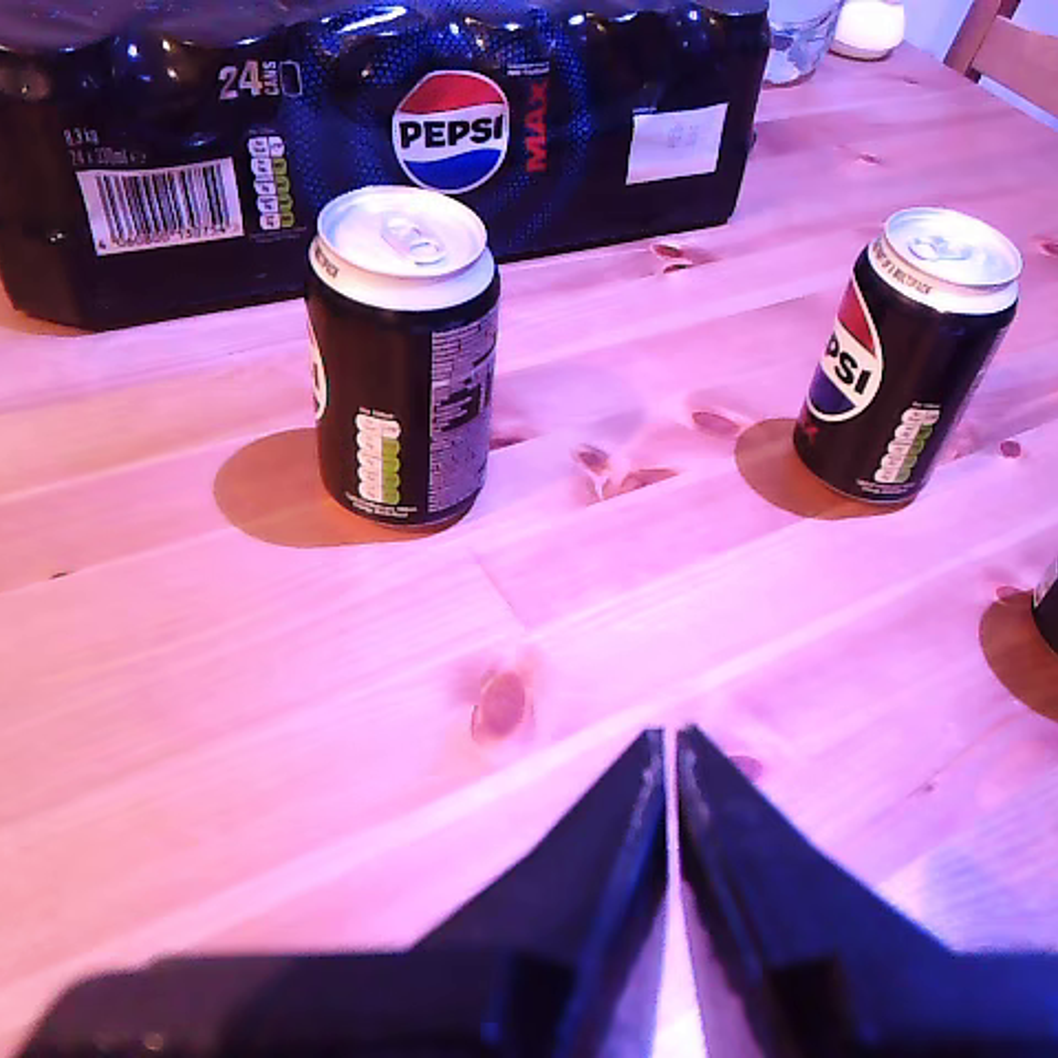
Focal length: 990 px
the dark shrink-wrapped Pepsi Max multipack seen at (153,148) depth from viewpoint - 16 in.
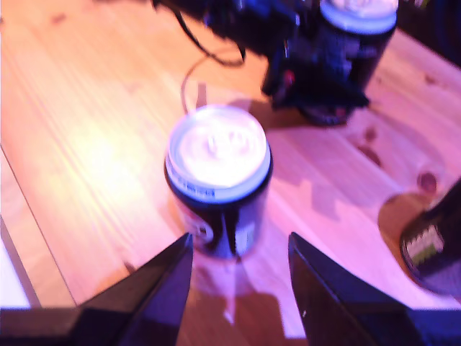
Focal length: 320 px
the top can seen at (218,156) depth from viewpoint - 7 in.
